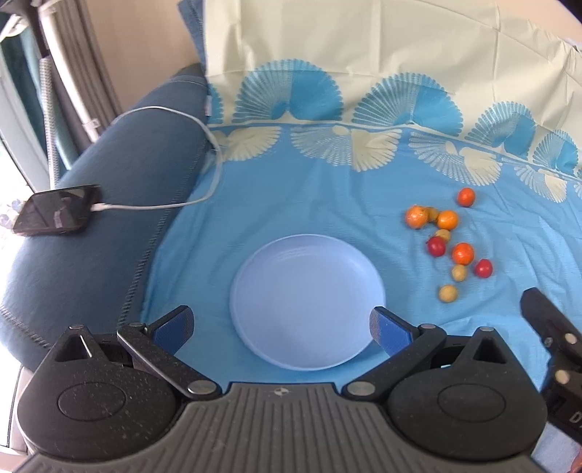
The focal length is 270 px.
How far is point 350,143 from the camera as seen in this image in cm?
53.0

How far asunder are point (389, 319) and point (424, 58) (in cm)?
60.7

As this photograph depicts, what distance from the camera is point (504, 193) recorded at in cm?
43.5

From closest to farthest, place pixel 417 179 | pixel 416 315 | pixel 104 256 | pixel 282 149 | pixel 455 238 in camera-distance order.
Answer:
pixel 104 256 < pixel 416 315 < pixel 455 238 < pixel 417 179 < pixel 282 149

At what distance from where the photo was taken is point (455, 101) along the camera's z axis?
47.0 centimetres

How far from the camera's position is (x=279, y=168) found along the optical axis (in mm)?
516

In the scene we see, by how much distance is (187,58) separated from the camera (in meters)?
0.654

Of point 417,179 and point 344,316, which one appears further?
point 417,179

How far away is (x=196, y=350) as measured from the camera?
0.307m

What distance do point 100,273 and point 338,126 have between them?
1.804 ft

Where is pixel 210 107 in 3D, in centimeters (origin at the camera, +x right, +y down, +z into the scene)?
(-16.7, -30.8, 54.5)

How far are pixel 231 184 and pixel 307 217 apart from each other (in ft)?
0.550

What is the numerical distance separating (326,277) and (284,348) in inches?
4.41

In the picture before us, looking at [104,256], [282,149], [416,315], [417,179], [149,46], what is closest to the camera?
[104,256]

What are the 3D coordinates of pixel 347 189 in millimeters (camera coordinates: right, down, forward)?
(114, -96, 464)

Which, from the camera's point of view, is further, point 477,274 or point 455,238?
point 455,238

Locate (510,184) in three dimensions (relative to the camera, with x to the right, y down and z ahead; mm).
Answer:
(526, -136, 451)

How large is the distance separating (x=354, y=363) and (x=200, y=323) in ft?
0.649

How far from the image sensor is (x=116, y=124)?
0.404 m

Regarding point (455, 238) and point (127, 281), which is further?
point (455, 238)

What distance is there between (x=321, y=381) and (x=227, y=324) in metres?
0.136

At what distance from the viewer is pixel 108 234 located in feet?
0.945

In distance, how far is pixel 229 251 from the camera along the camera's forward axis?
1.311ft
